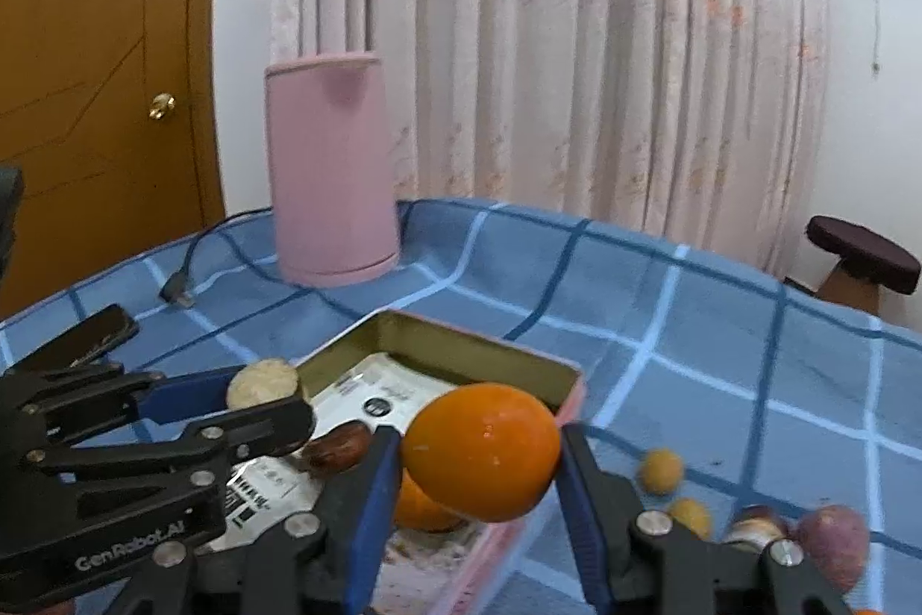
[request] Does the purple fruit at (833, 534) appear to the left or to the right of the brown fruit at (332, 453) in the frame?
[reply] right
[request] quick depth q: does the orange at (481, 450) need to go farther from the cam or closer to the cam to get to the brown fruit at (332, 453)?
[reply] farther
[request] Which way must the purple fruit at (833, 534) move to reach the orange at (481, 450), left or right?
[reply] left
